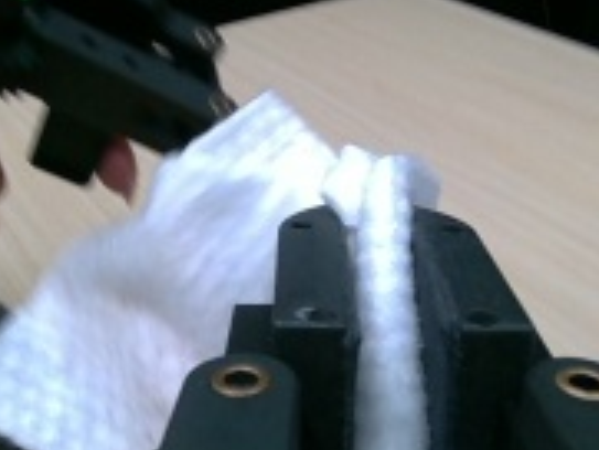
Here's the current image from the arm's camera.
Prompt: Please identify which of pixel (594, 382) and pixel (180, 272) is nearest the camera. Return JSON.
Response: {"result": "pixel (594, 382)"}

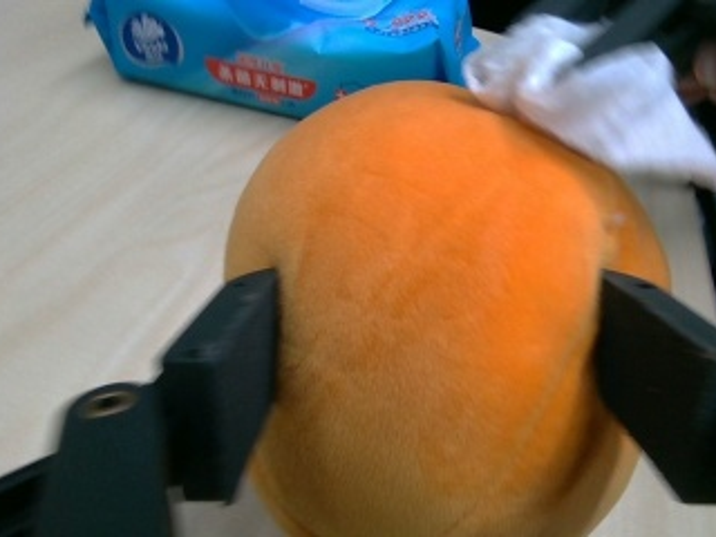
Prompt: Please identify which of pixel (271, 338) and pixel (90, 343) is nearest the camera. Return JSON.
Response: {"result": "pixel (271, 338)"}

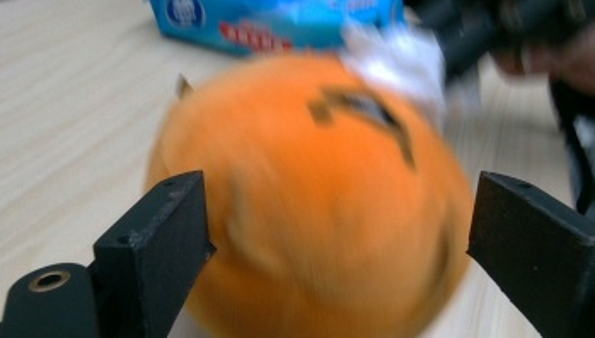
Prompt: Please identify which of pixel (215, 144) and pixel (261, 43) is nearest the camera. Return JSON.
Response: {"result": "pixel (215, 144)"}

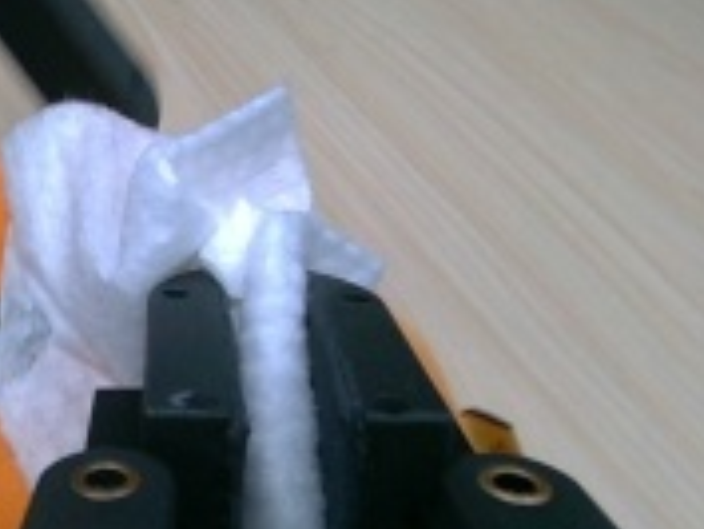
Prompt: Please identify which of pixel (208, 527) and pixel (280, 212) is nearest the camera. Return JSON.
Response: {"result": "pixel (208, 527)"}

